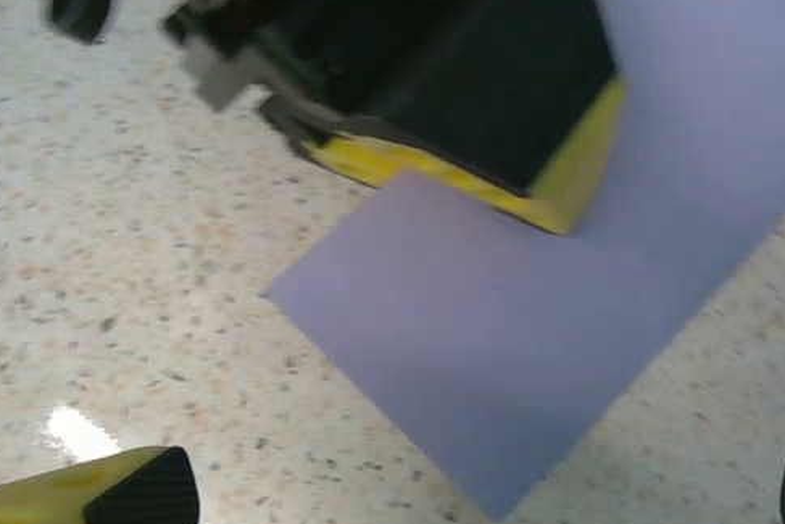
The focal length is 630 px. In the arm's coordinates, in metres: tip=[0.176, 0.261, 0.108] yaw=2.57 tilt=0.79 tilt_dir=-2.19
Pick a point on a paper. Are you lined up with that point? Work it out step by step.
Paper: at (495, 334)
Going straight down, the gripper lands at: (475, 471)
Offset right in the picture ≈ 0.006 m
Offset up in the picture ≈ 0.038 m
Picture right, in the arm's axes = (cos(yaw), sin(yaw)) = (cos(2.57), sin(2.57)) = (-0.841, 0.541)
Picture up, in the arm's axes = (-sin(yaw), cos(yaw)) = (-0.541, -0.841)
Move = offset right · picture right + offset up · picture up = 0.006 · (-0.841, 0.541) + 0.038 · (-0.541, -0.841) = (-0.026, -0.029) m
New position = tip + move = (0.176, 0.261) + (-0.026, -0.029) = (0.150, 0.232) m
Length of the move = √((-0.026)² + (-0.029)²) = 0.039 m
Lined up (within 0.02 m)? 0.039 ≥ 0.02, so no
